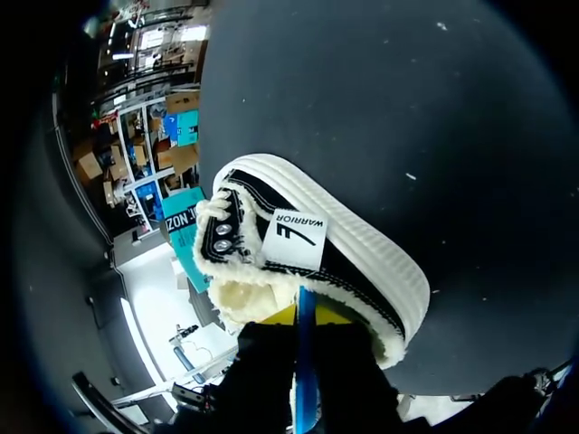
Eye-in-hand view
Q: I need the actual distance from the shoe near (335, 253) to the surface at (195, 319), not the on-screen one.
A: From the shoe near (335, 253) to the surface at (195, 319) it is 3526 millimeters.
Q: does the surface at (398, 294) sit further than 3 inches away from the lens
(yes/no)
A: Yes.
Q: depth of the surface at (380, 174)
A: The camera is separated from the surface at (380, 174) by 107 millimeters.
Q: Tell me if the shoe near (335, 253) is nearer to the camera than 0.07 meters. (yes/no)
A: No.
